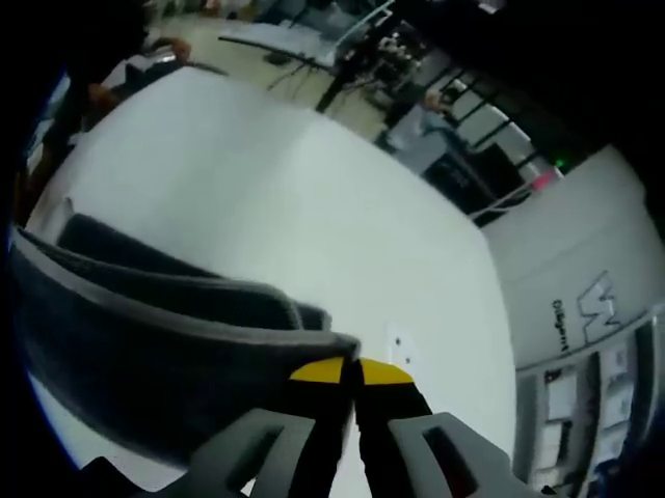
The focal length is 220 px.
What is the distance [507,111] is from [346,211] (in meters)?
4.650

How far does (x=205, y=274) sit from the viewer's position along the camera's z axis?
18.4 cm

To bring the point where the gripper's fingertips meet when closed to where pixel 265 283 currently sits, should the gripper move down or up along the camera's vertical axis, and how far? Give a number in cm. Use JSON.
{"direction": "up", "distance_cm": 3.0}

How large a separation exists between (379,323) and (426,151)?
82.47 inches

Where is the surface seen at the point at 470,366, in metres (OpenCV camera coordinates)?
(0.258, 0.225, 0.365)

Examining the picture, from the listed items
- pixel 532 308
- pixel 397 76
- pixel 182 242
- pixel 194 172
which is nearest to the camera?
pixel 182 242

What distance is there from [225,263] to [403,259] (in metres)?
0.282

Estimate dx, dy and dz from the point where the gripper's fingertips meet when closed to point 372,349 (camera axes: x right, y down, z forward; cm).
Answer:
(2.2, 5.8, 13.1)

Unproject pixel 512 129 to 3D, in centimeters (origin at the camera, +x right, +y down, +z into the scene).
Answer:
(295.5, -229.7, 253.9)

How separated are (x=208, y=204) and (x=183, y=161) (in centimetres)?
8.6

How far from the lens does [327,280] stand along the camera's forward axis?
267mm

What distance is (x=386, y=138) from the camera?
2182mm

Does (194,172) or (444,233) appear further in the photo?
(444,233)

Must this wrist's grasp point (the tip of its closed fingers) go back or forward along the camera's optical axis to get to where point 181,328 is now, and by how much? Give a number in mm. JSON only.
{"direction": "back", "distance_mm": 26}

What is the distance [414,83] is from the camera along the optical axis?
3199 millimetres

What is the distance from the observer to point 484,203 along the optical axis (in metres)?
2.180

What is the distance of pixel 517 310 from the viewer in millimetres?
1730

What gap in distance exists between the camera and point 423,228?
1.537ft

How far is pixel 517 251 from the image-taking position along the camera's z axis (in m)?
1.876

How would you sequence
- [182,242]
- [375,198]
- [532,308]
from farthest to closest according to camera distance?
[532,308], [375,198], [182,242]

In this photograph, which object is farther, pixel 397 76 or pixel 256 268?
pixel 397 76

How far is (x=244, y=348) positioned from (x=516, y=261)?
2.595 meters

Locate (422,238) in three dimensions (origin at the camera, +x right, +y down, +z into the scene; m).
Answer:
(0.162, -0.043, 0.447)

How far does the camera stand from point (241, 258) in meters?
0.215

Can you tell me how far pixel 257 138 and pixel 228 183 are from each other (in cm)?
11.8

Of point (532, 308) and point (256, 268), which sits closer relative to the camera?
point (256, 268)

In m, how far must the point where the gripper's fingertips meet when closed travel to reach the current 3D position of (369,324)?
0.150
